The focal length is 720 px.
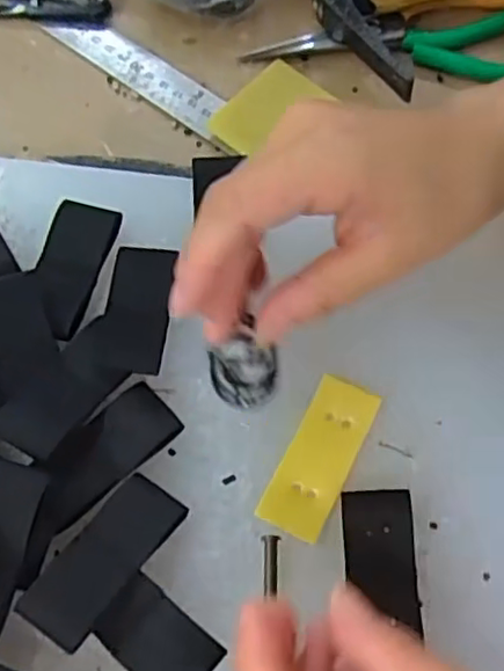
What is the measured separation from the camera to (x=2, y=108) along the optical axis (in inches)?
15.75

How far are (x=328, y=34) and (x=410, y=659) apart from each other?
0.329 metres

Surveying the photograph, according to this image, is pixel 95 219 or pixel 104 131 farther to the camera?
pixel 104 131

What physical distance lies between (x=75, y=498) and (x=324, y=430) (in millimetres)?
95

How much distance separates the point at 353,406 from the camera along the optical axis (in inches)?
11.09

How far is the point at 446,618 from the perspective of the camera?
24.8 centimetres

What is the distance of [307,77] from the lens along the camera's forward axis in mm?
398

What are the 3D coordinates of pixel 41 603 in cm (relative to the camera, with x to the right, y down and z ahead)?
(-6.9, 8.9, 24.9)

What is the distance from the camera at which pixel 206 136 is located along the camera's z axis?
1.254ft

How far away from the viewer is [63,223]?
31.8cm

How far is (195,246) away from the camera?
0.230m

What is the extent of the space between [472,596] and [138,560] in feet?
0.393

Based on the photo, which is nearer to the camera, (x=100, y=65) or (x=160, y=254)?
(x=160, y=254)

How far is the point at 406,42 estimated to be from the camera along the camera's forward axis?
399 millimetres

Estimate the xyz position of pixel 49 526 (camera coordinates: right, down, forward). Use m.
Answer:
(-0.070, 0.067, 0.260)

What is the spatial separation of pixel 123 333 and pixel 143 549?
0.082 meters

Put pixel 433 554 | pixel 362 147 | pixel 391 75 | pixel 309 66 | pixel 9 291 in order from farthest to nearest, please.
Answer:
pixel 309 66, pixel 391 75, pixel 9 291, pixel 433 554, pixel 362 147

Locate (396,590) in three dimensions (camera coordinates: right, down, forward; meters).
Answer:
(0.052, 0.091, 0.253)

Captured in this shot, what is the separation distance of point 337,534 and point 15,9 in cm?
34.8

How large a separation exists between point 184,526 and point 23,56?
289 mm

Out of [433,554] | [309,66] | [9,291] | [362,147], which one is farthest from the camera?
[309,66]

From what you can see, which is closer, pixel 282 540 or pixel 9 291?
pixel 282 540

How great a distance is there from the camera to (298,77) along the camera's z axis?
393 millimetres
